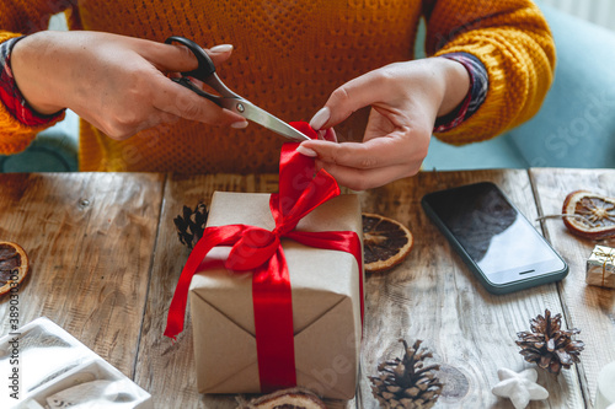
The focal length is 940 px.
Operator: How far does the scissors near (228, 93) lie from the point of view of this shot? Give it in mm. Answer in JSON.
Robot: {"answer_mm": 649}
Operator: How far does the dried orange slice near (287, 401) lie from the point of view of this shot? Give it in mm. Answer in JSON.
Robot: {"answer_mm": 572}
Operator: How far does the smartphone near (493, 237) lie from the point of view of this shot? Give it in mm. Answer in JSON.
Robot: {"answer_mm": 696}
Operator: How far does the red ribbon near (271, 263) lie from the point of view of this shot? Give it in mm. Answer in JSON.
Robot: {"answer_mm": 571}
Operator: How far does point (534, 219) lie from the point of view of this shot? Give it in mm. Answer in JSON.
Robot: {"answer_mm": 718}
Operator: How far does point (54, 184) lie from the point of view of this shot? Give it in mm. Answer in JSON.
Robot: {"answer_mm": 752}
